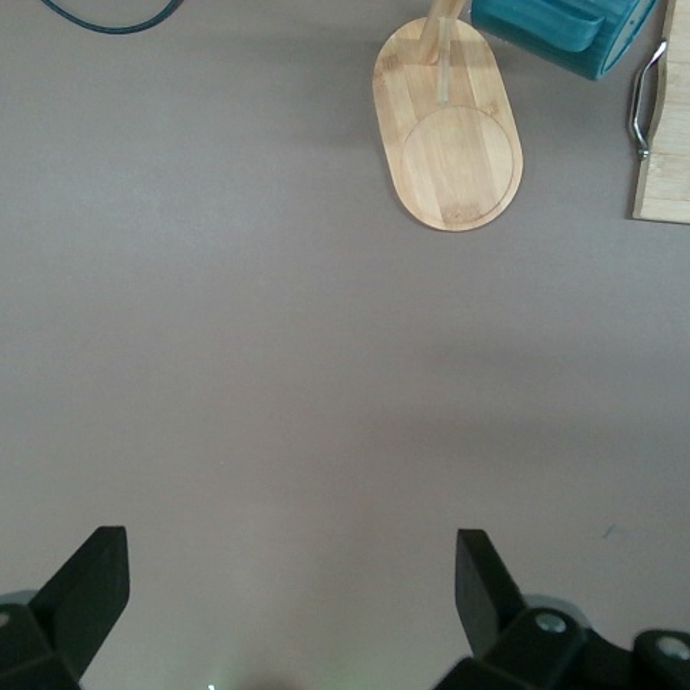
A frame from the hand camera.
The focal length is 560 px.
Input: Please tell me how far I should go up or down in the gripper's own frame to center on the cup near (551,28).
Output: It's 9.8 inches up.
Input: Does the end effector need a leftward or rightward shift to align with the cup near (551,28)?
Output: Looks like right.
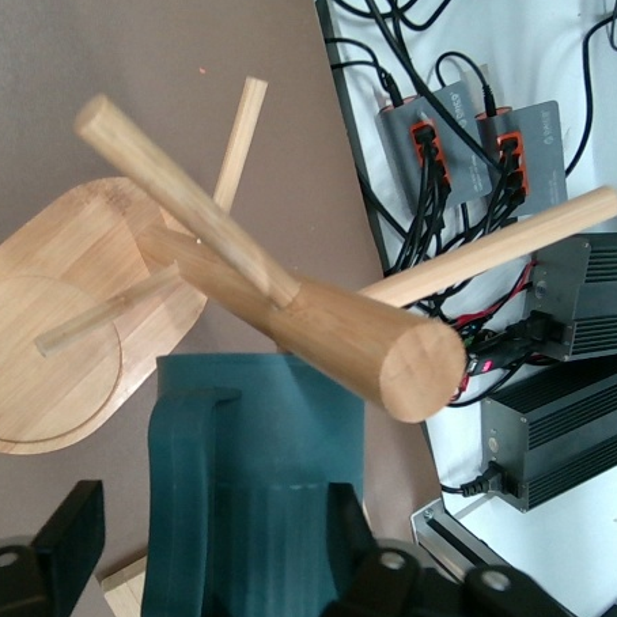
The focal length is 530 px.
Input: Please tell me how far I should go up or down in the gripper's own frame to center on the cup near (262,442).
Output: It's 1.1 inches up.
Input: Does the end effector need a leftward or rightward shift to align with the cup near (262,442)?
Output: Looks like right.
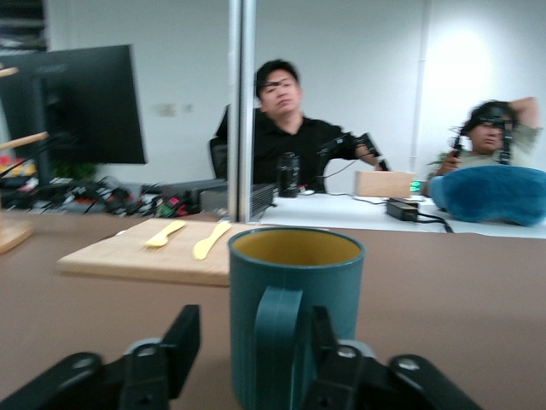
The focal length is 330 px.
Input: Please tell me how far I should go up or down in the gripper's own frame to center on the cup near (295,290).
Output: It's 0.9 inches up.
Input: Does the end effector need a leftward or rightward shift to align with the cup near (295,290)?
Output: Looks like right.
